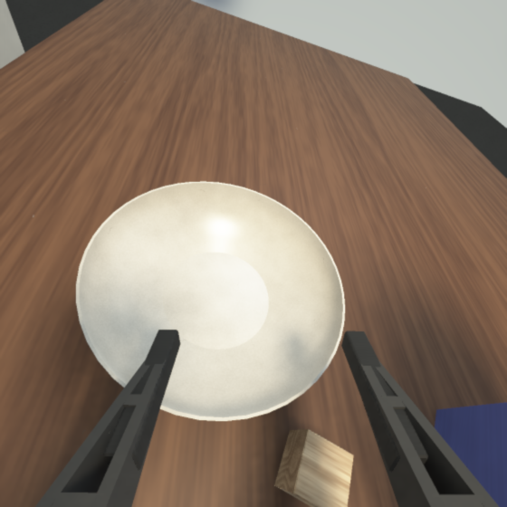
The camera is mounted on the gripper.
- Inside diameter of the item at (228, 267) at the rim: 5 inches
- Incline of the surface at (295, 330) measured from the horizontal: 34°
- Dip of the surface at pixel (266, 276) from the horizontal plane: 25°
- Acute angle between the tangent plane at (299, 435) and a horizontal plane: 90°
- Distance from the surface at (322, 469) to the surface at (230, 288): 4 inches
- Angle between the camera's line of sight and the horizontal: 51°
